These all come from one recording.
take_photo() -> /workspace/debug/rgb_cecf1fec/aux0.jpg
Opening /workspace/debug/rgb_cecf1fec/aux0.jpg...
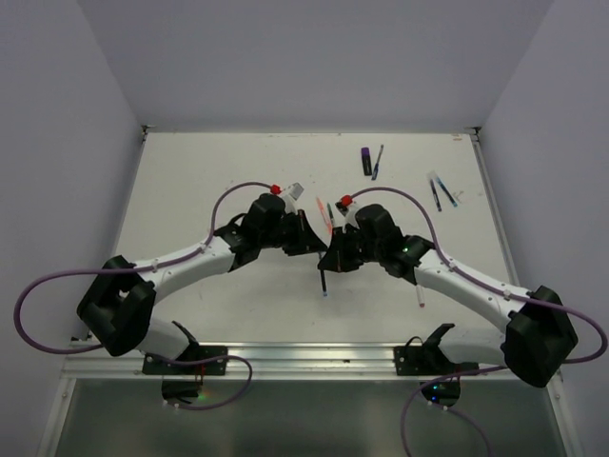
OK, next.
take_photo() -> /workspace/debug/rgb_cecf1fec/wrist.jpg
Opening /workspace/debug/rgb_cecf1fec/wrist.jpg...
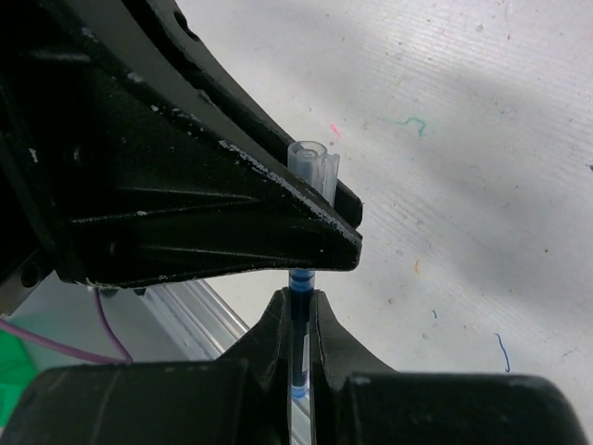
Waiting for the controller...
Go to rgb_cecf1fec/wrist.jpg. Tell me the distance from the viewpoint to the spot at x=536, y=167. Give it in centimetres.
20.0 centimeters
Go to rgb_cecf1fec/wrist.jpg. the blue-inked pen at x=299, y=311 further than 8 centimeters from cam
yep
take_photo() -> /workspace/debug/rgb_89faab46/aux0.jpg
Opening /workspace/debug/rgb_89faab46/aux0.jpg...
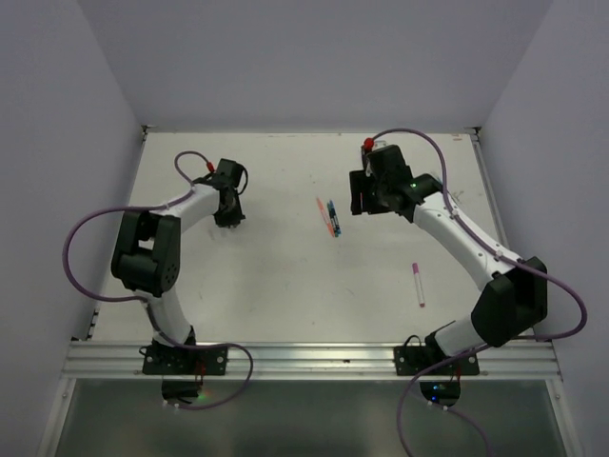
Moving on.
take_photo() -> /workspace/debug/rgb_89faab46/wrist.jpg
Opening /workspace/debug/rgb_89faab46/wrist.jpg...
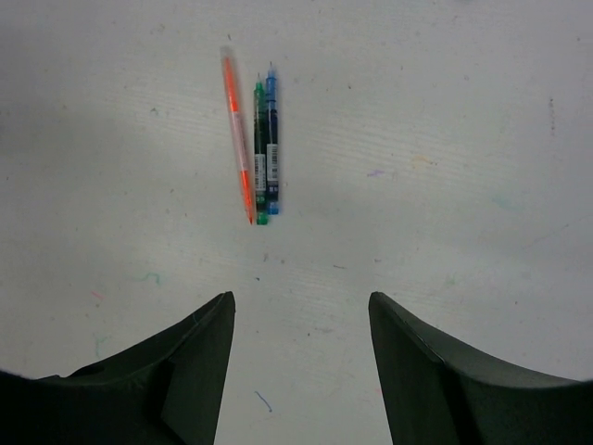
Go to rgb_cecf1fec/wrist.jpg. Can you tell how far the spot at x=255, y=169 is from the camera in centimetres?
9.2 centimeters
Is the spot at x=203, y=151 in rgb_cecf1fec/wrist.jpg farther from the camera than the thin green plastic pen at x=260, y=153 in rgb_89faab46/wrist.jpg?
nope
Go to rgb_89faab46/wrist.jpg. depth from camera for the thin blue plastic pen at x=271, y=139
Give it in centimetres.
29.5 centimeters
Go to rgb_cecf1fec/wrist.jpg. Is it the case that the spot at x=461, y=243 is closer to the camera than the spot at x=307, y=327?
nope
